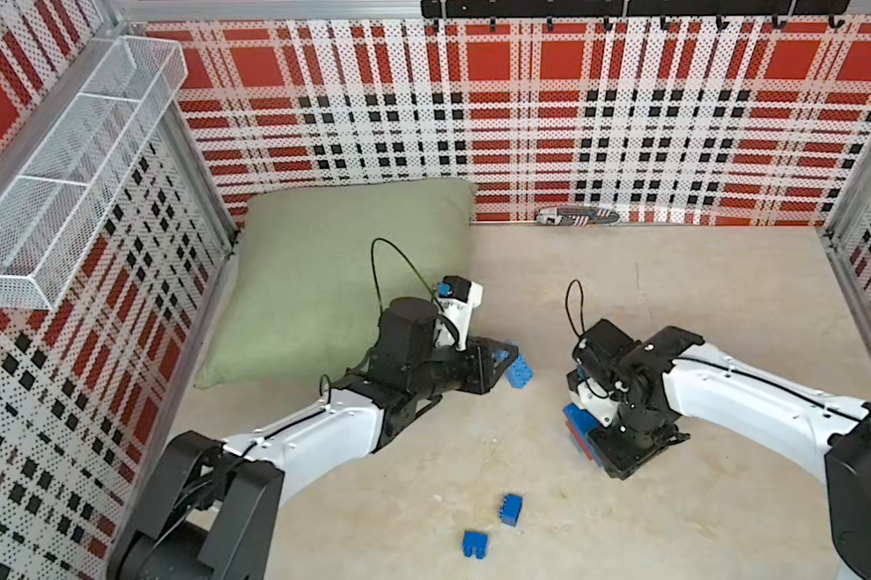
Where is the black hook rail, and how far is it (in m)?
(434, 7), 0.897 m
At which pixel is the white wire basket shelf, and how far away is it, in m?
(29, 240), 0.706 m
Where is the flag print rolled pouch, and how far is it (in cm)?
(553, 214), 123.4 cm
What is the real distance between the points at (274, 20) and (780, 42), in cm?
76.4
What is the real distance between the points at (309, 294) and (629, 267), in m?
0.568
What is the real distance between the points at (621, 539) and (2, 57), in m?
0.952
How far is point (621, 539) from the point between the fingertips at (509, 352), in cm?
29.4
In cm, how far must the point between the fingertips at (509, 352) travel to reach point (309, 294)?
32.4
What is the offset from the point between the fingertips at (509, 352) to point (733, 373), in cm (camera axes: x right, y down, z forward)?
20.4, -0.9, -30.1
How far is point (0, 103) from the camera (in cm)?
73.8
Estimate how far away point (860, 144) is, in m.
1.134
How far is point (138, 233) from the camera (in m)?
1.000
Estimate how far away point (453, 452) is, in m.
0.949
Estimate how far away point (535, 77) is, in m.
1.040
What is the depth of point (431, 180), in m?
1.208
